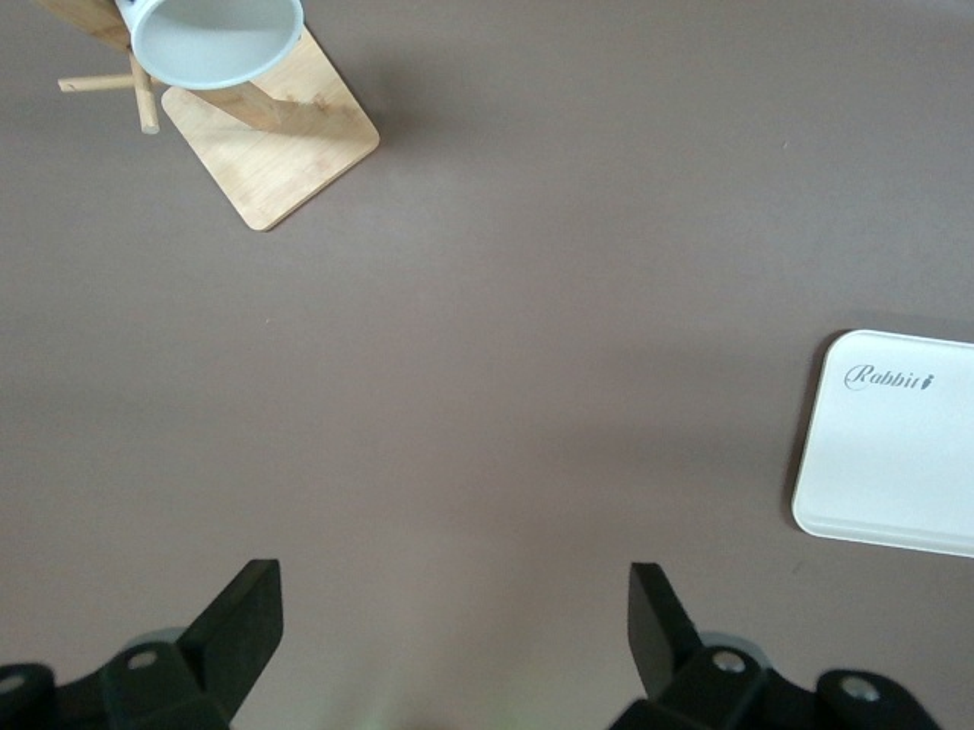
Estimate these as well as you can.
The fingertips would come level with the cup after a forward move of eighteen centimetres.
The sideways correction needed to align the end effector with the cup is fifteen centimetres to the left.
